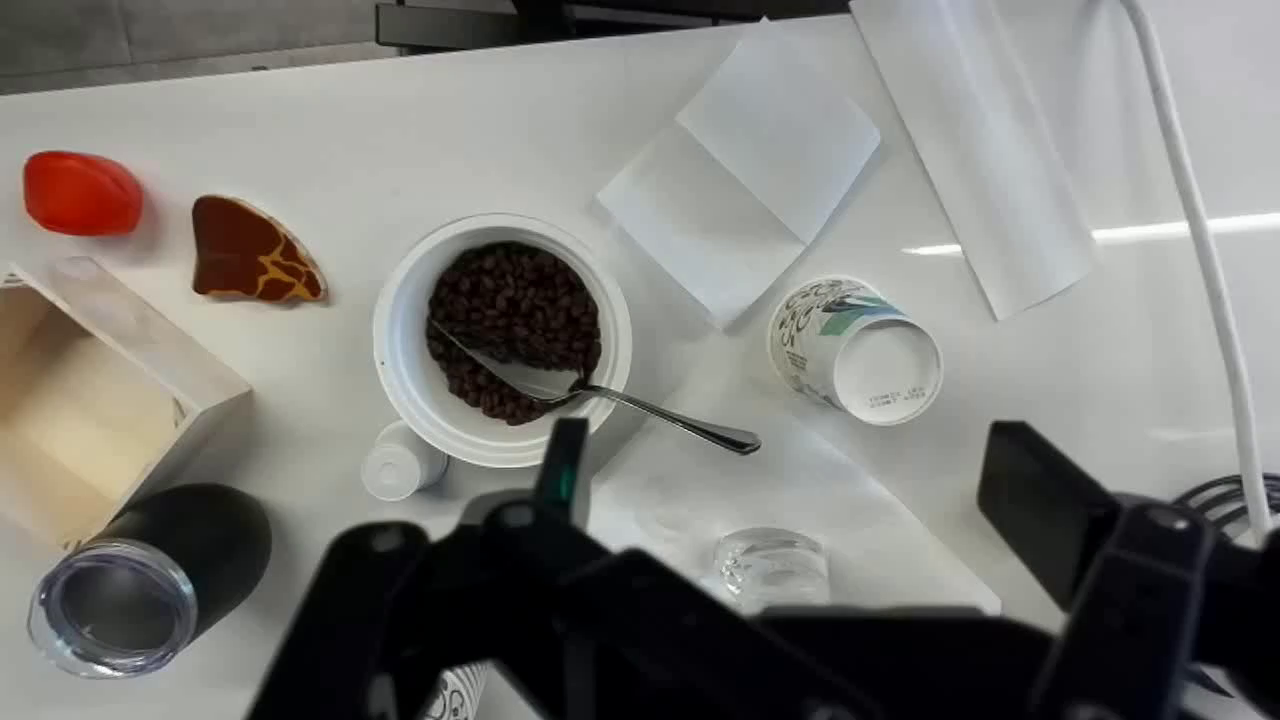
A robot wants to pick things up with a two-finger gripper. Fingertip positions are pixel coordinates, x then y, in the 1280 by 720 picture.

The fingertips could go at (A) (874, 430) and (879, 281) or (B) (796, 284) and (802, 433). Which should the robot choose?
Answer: A

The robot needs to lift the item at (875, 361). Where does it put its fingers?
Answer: [[822, 416], [896, 293]]

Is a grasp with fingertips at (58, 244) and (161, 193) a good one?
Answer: No

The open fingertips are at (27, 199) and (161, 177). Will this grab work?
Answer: Yes

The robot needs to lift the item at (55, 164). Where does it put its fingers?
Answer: [[90, 136], [119, 253]]

